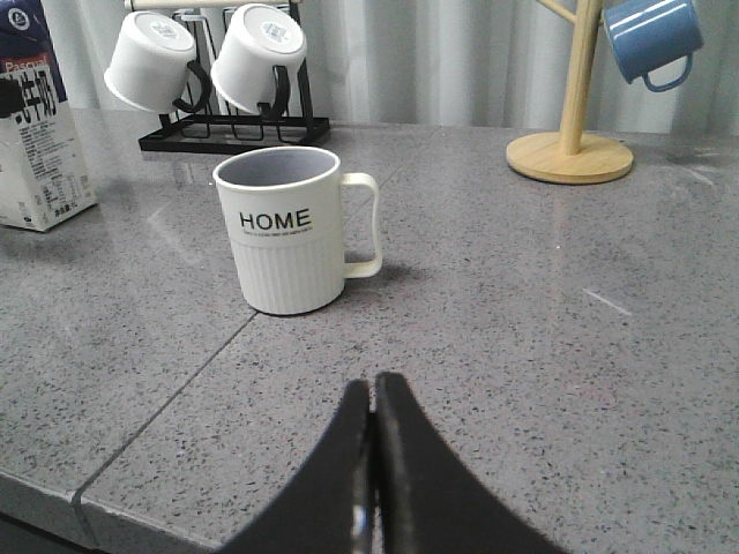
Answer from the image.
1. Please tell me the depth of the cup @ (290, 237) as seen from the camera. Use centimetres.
36.1 centimetres
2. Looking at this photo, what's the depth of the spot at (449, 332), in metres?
0.366 metres
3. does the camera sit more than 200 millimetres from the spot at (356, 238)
yes
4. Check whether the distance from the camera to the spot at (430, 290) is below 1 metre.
yes
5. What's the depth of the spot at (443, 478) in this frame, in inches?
3.0 inches
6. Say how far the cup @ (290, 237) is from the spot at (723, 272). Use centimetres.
30.7 centimetres
